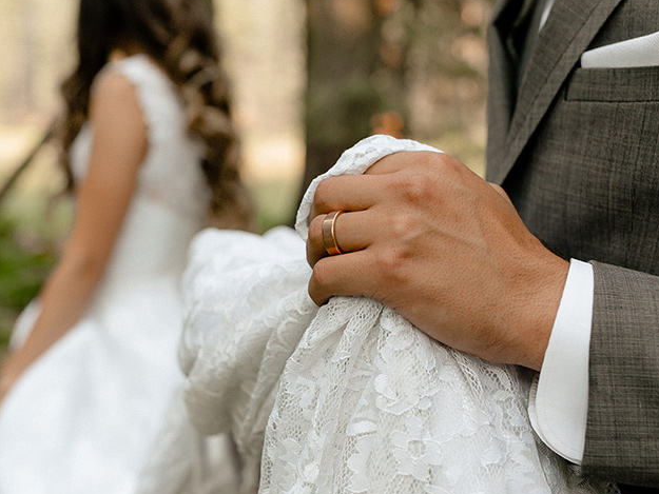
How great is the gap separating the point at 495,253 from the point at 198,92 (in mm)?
2280

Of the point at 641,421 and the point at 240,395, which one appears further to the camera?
the point at 240,395

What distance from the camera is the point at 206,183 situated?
297 centimetres

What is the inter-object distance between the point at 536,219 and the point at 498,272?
0.28m

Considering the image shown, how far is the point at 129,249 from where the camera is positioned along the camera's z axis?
110 inches

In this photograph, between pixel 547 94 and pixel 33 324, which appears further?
pixel 33 324

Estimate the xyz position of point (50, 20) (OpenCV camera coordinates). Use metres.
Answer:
(-7.48, -6.07, 18.68)

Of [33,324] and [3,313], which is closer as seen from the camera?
[33,324]

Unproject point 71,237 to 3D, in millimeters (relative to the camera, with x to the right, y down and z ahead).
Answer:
(-983, -36, 2664)

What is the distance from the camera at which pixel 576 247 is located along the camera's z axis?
100 cm

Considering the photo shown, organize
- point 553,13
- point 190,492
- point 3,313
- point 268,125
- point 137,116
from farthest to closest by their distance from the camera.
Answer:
point 268,125
point 3,313
point 137,116
point 190,492
point 553,13

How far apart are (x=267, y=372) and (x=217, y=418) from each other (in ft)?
0.71

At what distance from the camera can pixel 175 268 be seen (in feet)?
9.62

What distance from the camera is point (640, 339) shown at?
789mm

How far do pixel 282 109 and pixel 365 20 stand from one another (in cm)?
1228

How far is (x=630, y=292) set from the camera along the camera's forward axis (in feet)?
2.65

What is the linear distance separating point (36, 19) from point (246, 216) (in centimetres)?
1881

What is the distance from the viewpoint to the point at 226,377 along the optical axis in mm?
1074

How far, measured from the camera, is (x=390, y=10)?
629 cm

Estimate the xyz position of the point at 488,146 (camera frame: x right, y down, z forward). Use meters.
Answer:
(0.29, -0.18, 1.25)

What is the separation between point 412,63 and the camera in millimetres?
6330

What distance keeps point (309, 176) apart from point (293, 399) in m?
4.97

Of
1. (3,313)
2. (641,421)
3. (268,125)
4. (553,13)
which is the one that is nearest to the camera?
(641,421)
